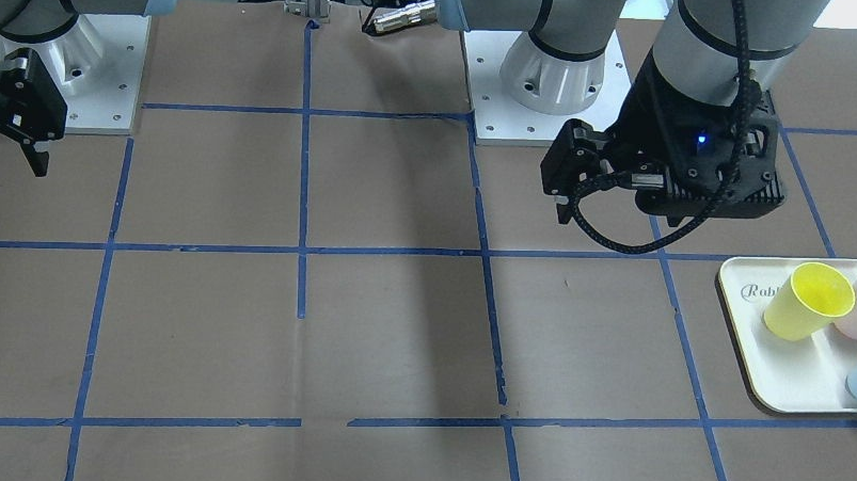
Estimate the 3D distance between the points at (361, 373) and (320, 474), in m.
0.13
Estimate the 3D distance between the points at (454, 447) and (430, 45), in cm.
66.0
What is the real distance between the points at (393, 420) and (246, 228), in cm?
32.9
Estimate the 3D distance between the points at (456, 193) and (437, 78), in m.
0.23
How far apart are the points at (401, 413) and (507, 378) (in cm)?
13.9
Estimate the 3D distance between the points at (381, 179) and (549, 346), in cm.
32.7
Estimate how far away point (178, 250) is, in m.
0.96
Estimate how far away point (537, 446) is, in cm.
85.4
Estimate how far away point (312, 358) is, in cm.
89.8
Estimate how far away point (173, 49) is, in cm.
114.8
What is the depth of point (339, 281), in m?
0.95
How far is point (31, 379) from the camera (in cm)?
86.5
